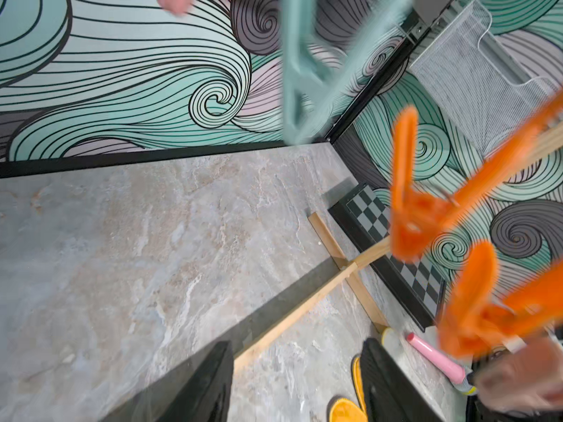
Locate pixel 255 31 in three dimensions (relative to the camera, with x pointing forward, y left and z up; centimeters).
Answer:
(38.4, 4.0, 26.8)

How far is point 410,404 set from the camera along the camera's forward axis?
2.32 inches

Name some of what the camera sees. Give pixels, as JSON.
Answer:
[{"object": "clips", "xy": [415, 223]}]

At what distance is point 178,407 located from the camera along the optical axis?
0.06m

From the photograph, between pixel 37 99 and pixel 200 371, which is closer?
pixel 200 371

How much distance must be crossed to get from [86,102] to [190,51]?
151mm

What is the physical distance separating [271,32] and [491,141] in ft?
1.72

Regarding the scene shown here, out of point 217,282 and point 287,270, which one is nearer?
point 217,282

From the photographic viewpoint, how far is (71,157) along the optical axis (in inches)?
14.42

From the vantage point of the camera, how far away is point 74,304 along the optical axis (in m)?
0.27

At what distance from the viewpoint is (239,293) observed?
1.207ft

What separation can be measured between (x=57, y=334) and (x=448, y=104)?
2.564 feet

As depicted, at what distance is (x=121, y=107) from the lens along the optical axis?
0.36 metres

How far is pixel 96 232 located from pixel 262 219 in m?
0.25

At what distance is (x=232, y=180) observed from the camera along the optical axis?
480 mm

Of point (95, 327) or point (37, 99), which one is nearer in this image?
point (95, 327)

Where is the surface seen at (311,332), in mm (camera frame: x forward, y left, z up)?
(393, -51, -192)

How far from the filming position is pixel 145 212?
36.0cm
